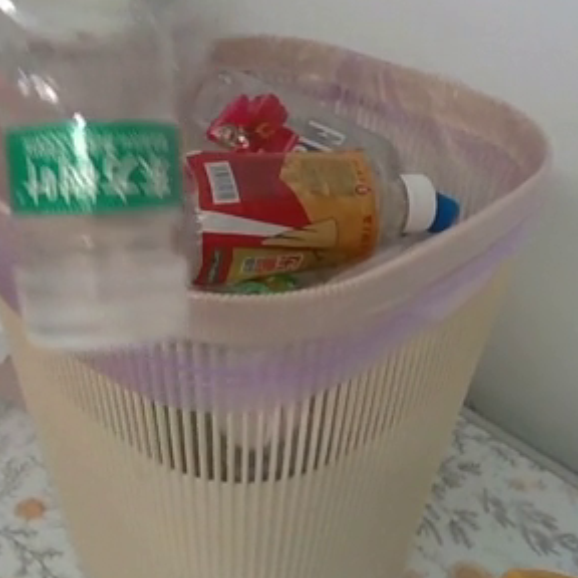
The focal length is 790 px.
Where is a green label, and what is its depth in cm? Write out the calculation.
Position in the image: (73, 165)
Opposite edges: (9, 167), (179, 167)
Size in pixels = 179 - 9 = 170 px
Real size ~ 3.7 cm
Depth = focal length * real size / size in pixels = 790 * 3.7 / 170 = 17.2 cm
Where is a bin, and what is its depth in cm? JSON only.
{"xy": [243, 466], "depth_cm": 32.9}
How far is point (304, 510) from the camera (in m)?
0.357
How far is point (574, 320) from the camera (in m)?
0.606
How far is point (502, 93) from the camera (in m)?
0.582
